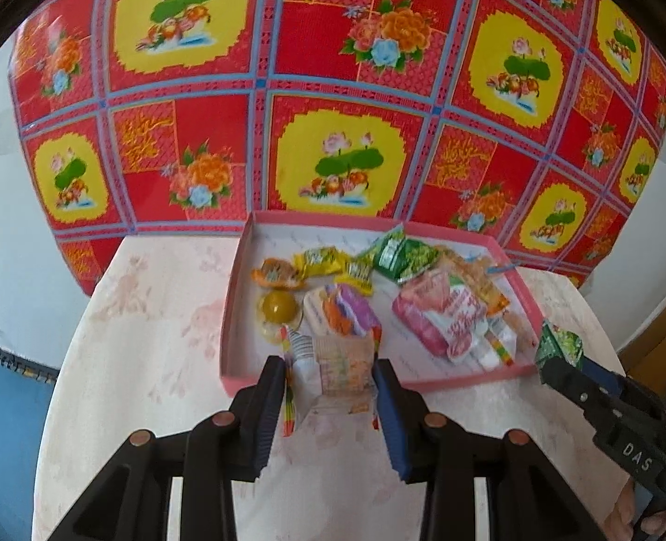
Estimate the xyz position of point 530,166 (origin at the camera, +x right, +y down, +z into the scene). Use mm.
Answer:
(215, -118, 242)

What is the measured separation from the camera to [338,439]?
0.155 m

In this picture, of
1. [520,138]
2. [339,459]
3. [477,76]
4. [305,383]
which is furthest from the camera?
[520,138]

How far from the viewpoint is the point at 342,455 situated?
14.8cm

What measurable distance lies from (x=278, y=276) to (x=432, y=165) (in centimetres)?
17.5

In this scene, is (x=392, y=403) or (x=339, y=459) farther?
(x=339, y=459)

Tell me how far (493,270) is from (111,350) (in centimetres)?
34.9

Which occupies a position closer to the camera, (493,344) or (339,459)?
(339,459)

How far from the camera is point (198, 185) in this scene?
0.237 metres

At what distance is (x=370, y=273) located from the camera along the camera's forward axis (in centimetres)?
26.7

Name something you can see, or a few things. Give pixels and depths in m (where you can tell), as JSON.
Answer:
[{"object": "round jelly cup", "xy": [279, 307], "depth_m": 0.202}, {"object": "red floral cloth", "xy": [338, 90], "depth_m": 0.195}, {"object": "purple packet", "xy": [352, 311], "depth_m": 0.208}, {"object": "pale clear-wrapped snack packet", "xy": [338, 370]}, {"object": "pink packet", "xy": [436, 318], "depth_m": 0.202}]

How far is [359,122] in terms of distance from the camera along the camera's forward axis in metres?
0.216

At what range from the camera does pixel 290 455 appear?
0.143 m

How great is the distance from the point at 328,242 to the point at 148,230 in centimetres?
20.0

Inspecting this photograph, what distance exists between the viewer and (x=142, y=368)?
16.1 cm

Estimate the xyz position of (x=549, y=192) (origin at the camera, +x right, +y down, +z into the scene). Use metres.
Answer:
(0.263, -0.100, 0.263)

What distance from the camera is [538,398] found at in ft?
0.625

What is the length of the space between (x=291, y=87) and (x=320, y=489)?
279mm
